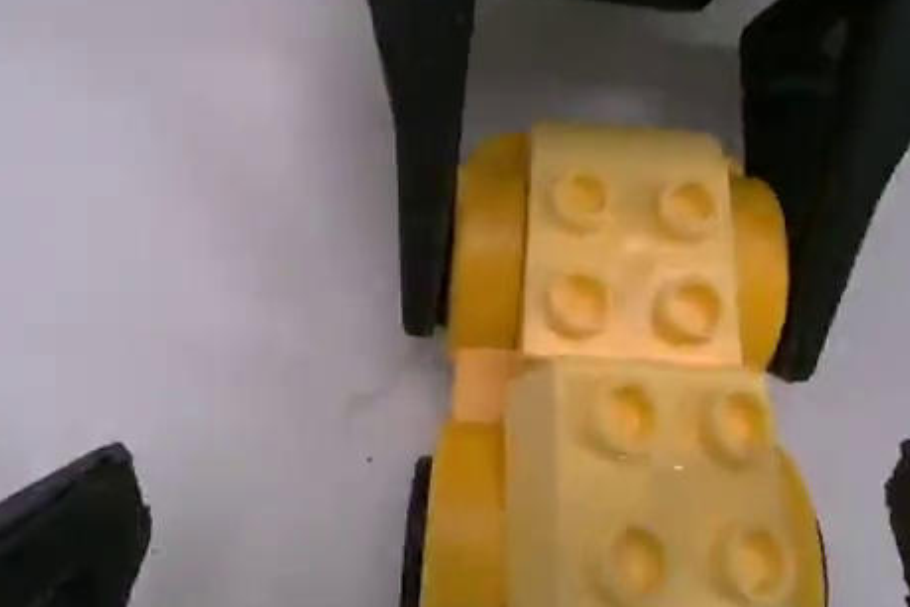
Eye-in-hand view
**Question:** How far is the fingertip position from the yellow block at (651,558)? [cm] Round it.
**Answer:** 2 cm

